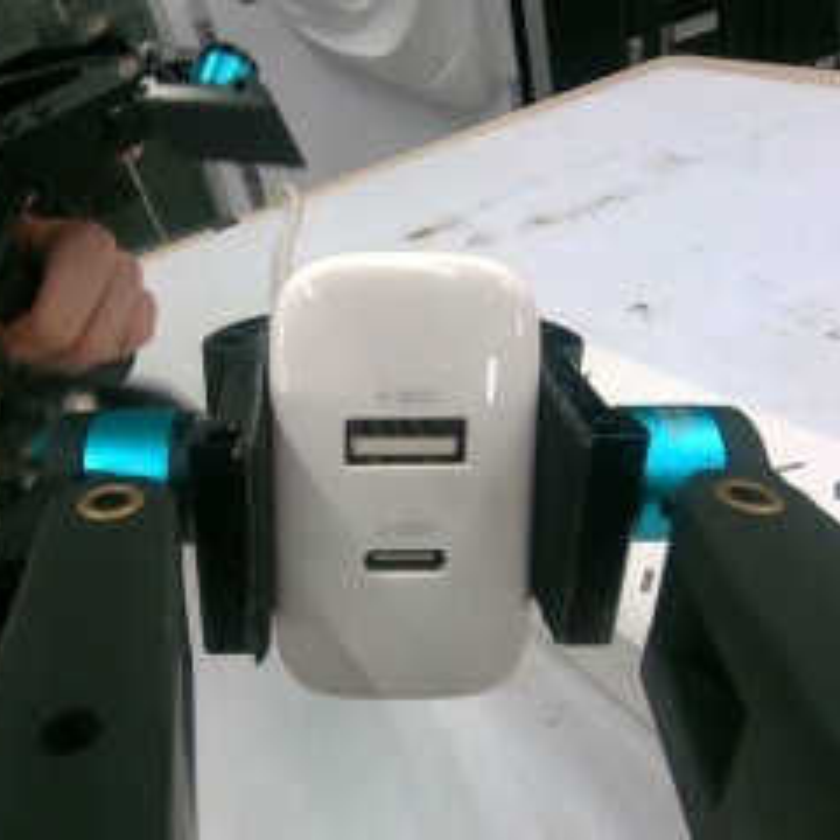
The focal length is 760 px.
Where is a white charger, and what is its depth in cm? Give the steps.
Position in the image: (404, 330)
Opposite edges: (404, 253), (404, 694)
Size in the image = 694 − 253 = 441 px
Actual size ≈ 5.7 cm
Distance from the camera = focal length × actual size ÷ size in the image = 760 × 5.7 ÷ 441 = 9.8 cm
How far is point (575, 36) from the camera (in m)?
1.648
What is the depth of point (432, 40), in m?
1.628
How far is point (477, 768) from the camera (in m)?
0.187
